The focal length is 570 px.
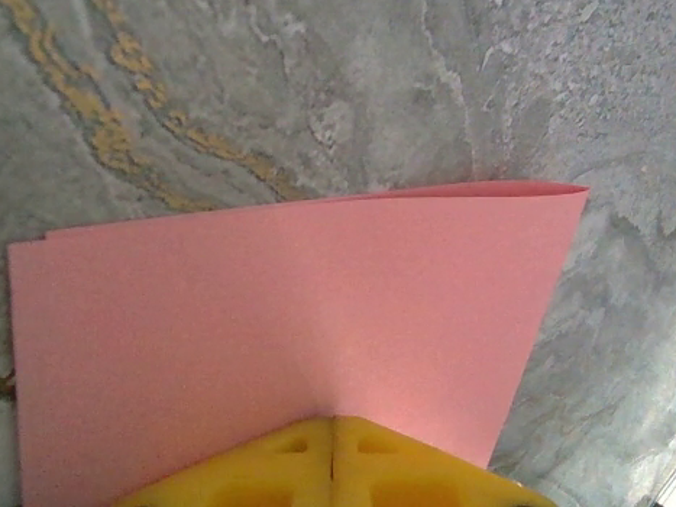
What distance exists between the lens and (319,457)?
7.6cm

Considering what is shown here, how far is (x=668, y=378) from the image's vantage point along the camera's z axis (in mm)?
302

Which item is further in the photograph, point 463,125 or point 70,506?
point 463,125

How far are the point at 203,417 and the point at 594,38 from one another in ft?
0.318

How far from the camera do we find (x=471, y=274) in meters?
0.102

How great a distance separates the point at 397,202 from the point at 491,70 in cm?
2.7

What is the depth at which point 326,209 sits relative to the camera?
0.238 feet

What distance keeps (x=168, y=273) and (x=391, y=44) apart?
0.039m

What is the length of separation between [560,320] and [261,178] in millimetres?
115

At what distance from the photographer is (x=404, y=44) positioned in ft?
0.239

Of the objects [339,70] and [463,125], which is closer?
[339,70]

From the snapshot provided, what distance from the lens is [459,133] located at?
8.9 cm

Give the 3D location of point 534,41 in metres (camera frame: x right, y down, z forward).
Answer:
(0.033, -0.035, 0.094)

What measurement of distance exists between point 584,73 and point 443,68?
0.045 m

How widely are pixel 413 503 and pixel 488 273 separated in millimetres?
47

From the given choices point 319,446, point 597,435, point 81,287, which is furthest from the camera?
point 597,435

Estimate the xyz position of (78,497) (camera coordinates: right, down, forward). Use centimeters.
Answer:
(-2.9, 2.7, 6.3)

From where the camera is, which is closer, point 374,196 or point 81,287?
point 81,287

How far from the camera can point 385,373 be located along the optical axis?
0.096 m

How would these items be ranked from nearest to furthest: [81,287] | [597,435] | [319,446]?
[81,287]
[319,446]
[597,435]

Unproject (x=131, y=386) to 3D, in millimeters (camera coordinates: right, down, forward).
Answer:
(-23, 15, 62)

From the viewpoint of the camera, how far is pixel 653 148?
0.506 feet

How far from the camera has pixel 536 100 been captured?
0.102m
